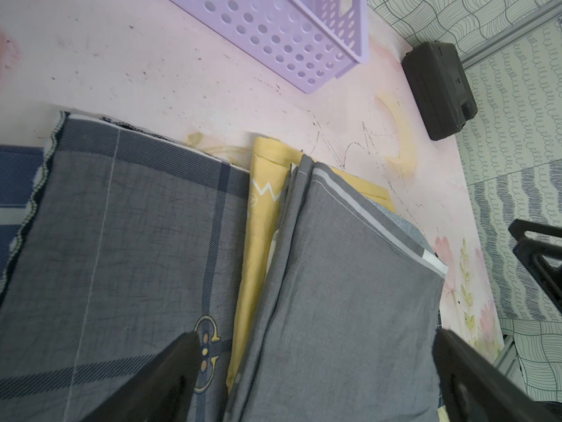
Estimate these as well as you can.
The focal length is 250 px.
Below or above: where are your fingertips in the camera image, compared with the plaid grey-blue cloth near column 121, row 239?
Below.
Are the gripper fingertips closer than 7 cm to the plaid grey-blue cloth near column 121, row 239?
Nope.
